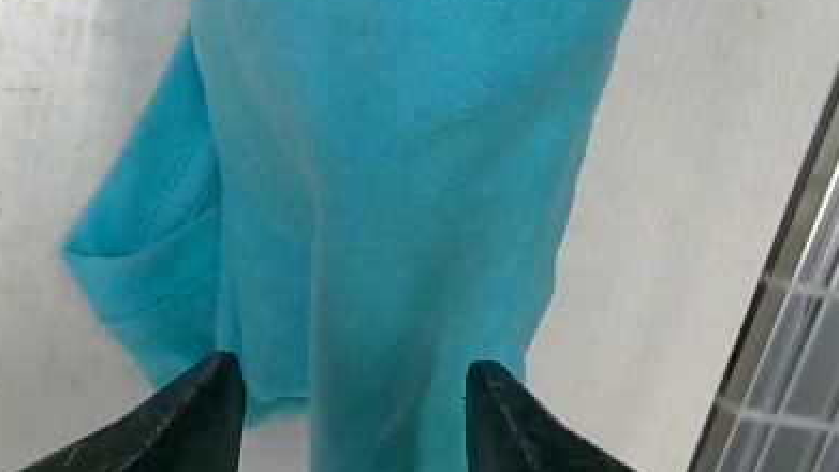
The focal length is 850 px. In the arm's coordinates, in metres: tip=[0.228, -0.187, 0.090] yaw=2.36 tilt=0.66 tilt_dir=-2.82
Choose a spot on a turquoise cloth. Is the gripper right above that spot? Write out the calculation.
Turquoise cloth: at (333, 202)
Going straight down, the gripper lands at: (343, 370)
Offset right in the image ≈ -0.002 m
Offset up in the image ≈ 0.032 m
Image right, in the arm's axes = (cos(yaw), sin(yaw)) = (cos(2.36), sin(2.36)) = (-0.710, 0.704)
Image up, in the arm's axes = (-sin(yaw), cos(yaw)) = (-0.704, -0.710)
Move = offset right × image right + offset up × image up = -0.002 × (-0.710, 0.704) + 0.032 × (-0.704, -0.710) = (-0.021, -0.024) m
Target = tip + move = (0.228, -0.187) + (-0.021, -0.024) = (0.207, -0.211) m
Distance to move = √((-0.021)² + (-0.024)²) = 0.032 m
Lined up (within 0.02 m)? 0.032 ≥ 0.02, so no
